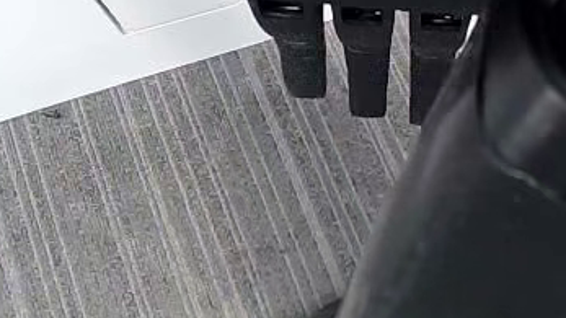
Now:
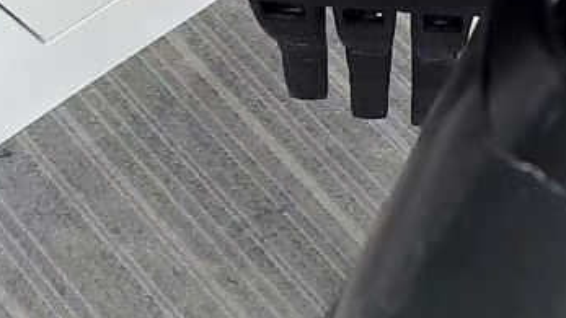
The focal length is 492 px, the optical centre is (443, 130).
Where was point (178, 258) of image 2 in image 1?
[171, 267]
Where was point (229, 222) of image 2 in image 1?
[230, 247]
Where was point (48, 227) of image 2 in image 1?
[68, 196]
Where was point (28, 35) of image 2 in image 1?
[112, 24]
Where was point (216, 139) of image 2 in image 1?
[247, 163]
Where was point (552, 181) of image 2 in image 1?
on the gripper
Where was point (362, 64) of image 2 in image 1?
on the gripper
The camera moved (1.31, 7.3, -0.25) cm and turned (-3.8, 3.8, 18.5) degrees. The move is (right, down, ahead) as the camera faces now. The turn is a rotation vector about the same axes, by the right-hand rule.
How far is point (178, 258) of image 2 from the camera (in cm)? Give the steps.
Same point in image 1: (171, 267)
Lens distortion: small
With the camera's turn undone = (171, 267) rotated by (3.8, -3.8, -18.5) degrees = (188, 322)
Parallax in y = 322 - 258 = 64 px
Pixels from centre = 322 - 130 = 192 px
Depth = (focal length * move down - pixels from centre * move ahead) / parallax = (492 * 7.3 - 192 * (-0.25)) / 64 = (3591.6 - (-48)) / 64 = 3639.6 / 64 = 56.9 cm
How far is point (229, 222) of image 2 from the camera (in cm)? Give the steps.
Same point in image 1: (230, 247)
Lens distortion: small
With the camera's turn undone = (230, 247) rotated by (3.8, -3.8, -18.5) degrees = (239, 283)
Parallax in y = 283 - 222 = 61 px
Pixels from centre = 283 - 130 = 153 px
Depth = (focal length * move down - pixels from centre * move ahead) / parallax = (492 * 7.3 - 153 * (-0.25)) / 61 = (3591.6 - (-38.25)) / 61 = 3629.85 / 61 = 59.5 cm
